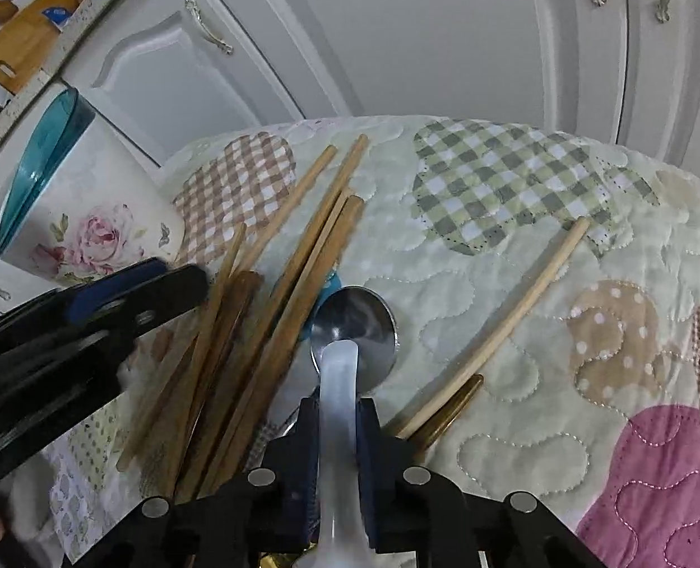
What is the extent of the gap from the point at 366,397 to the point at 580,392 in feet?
0.27

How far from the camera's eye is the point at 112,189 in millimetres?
166

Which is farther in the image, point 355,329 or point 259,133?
point 259,133

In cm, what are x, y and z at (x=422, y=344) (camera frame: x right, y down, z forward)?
(2.8, 2.3, 13.0)

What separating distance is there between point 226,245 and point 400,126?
0.420 ft

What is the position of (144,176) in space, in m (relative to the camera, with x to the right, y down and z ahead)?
(-0.139, -0.078, 0.200)

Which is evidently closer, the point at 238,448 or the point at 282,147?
the point at 238,448

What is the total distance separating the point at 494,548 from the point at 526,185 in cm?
14.5

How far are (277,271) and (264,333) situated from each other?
3.6 cm

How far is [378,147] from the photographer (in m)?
0.19

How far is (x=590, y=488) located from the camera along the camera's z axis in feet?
0.26

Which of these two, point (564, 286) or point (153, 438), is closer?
point (564, 286)

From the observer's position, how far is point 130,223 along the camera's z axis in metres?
0.18

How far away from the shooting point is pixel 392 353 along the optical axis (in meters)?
0.12

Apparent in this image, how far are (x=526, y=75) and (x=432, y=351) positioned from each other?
35.8 cm

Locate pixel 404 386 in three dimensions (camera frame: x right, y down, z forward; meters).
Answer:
(0.021, 0.038, 0.125)

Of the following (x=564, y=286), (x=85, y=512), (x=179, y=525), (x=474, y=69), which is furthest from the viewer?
(x=474, y=69)

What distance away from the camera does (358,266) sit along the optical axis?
0.16 m

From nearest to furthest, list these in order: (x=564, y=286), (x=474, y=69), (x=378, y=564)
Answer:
(x=378, y=564) < (x=564, y=286) < (x=474, y=69)

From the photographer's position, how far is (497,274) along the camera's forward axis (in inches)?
5.16

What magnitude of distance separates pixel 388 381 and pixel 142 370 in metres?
0.16

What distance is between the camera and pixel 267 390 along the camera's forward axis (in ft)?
0.46

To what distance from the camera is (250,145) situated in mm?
247
